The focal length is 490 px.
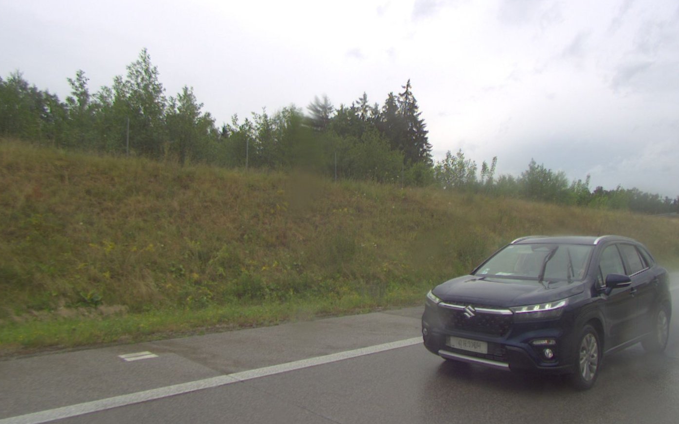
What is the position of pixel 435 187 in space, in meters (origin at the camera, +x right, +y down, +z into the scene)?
(5.65, -1.35, 28.90)

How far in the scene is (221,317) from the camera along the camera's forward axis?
9.62m

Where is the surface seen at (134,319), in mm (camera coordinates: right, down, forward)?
(-3910, 1969, 9067)

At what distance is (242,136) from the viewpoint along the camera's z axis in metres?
25.2

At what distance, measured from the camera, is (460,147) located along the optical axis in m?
36.5

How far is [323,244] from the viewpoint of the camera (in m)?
16.5

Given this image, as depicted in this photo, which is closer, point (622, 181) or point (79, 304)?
point (79, 304)

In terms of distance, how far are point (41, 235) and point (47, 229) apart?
1.11ft

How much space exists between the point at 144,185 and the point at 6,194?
13.2 feet

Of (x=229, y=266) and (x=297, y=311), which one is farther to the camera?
(x=229, y=266)

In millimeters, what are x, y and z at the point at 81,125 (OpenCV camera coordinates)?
(-10129, -3250, 18950)

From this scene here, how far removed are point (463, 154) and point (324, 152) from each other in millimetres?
13547

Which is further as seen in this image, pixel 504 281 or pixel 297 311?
pixel 297 311

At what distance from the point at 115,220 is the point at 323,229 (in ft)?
24.1

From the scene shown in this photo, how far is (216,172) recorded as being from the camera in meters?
18.3

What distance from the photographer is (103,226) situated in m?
12.8

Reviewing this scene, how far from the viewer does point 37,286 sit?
10020 mm

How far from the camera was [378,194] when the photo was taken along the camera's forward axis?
23.6m

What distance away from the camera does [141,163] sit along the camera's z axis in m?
16.7

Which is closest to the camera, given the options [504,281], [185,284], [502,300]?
[502,300]

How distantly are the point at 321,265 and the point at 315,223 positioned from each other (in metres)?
2.53

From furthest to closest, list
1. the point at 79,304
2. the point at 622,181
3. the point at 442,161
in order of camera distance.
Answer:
the point at 622,181, the point at 442,161, the point at 79,304

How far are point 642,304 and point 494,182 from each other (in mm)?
33223
